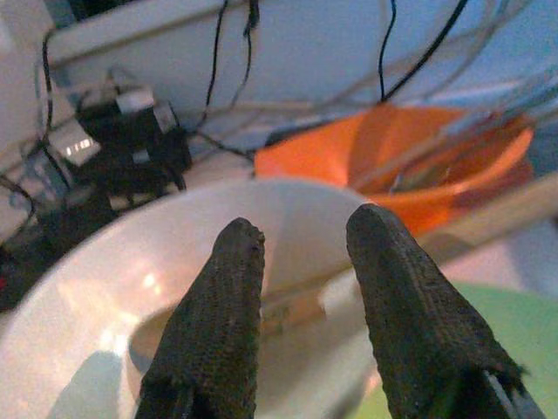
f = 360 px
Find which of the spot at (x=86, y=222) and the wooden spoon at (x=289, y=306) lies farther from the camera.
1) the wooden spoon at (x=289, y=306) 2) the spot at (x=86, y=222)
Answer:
2
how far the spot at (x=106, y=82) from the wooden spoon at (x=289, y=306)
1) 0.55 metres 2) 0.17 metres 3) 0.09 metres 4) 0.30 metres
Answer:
1
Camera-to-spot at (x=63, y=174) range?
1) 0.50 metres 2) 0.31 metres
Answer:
1
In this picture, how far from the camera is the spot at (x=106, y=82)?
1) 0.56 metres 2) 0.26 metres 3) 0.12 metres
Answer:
1
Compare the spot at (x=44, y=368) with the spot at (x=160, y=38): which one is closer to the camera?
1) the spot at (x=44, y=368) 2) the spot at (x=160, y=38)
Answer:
1
